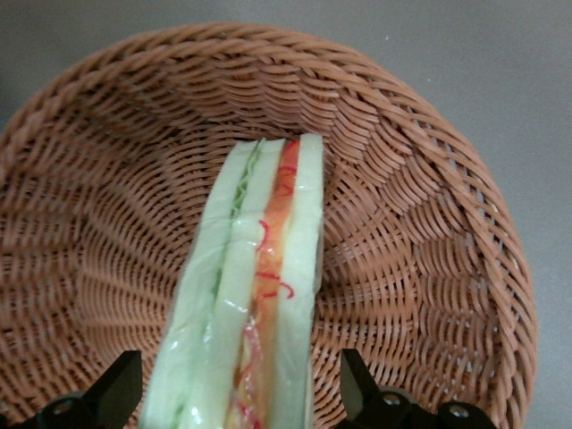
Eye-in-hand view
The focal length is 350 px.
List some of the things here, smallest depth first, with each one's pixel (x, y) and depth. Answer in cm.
- wrapped sandwich: [234, 352], 10.4 cm
- brown wicker basket: [107, 173], 20.7 cm

